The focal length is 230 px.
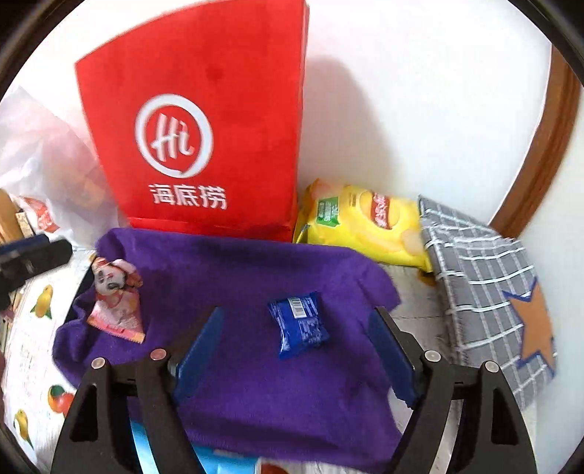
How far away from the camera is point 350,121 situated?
270 mm

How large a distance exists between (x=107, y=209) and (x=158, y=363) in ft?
0.979

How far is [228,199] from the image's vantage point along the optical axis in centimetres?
21.1

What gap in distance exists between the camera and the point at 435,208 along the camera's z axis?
31.2cm

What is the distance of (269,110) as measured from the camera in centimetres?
14.7

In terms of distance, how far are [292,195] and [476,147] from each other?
0.330 meters

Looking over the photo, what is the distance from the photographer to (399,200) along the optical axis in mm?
297

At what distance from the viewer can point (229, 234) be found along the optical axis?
0.246m

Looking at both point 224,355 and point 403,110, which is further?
point 403,110

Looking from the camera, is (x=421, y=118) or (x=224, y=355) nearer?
(x=224, y=355)

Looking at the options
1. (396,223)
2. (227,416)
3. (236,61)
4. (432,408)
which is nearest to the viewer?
(432,408)

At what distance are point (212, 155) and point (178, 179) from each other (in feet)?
0.165

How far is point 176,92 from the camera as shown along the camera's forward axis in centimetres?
13.6

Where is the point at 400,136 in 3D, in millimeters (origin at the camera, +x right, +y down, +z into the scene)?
(154, -146, 277)

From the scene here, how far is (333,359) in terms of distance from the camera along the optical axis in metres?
0.183

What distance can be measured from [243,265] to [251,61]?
8.06 inches

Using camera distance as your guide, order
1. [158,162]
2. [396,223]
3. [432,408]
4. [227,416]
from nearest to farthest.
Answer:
[432,408], [227,416], [158,162], [396,223]

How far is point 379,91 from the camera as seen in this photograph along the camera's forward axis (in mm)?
236

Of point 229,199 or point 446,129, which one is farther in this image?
point 446,129

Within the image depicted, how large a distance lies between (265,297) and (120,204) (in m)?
0.222

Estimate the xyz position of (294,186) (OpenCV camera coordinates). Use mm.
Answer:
(2, -45, 200)

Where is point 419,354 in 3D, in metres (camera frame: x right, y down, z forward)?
(0.046, 0.042, 0.065)

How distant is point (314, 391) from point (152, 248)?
24.7 cm
